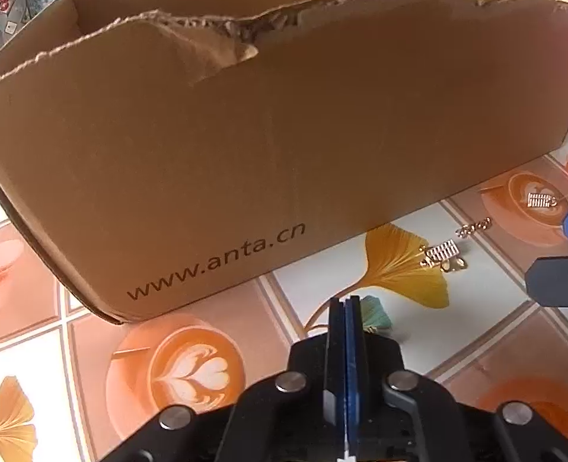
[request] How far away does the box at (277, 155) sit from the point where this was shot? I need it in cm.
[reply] Estimated at 11.4 centimeters.
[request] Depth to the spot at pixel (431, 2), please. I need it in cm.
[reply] Its depth is about 8.9 centimeters.
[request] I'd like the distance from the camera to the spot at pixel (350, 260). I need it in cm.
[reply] Depth: 16.1 centimeters.
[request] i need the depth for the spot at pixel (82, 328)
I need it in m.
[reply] Its depth is about 0.149 meters.
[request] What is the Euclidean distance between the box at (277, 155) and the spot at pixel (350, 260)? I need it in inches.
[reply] About 2.7 inches apart.
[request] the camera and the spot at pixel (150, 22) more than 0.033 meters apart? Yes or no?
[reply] Yes.
